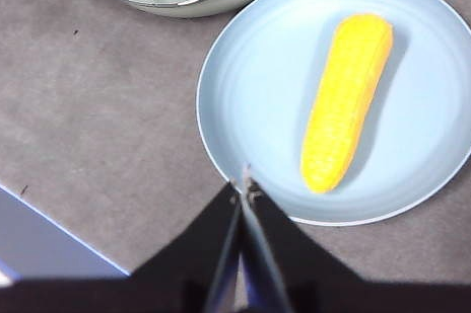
<question>Dragging the corn to the left in the image: away from the centre or toward the centre?
(A) toward the centre
(B) away from the centre</question>
<answer>(A) toward the centre</answer>
<question>Moving sideways, through which edge could the corn leave the frame after the shorter trip: left or right?
(A) left
(B) right</question>
<answer>(B) right</answer>
